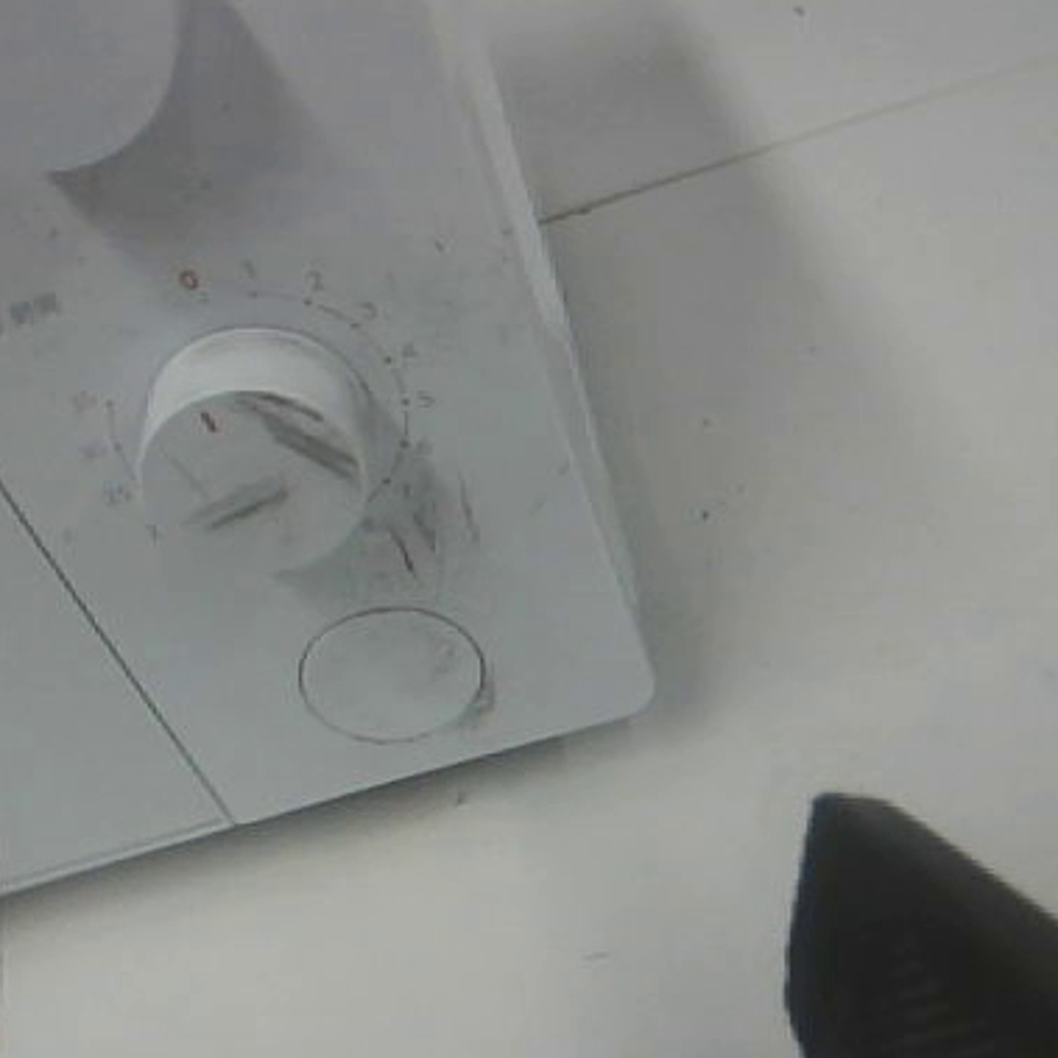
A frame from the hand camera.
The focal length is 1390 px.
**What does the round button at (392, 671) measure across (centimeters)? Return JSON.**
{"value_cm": 3.6}

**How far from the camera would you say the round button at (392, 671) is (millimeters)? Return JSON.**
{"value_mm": 267}

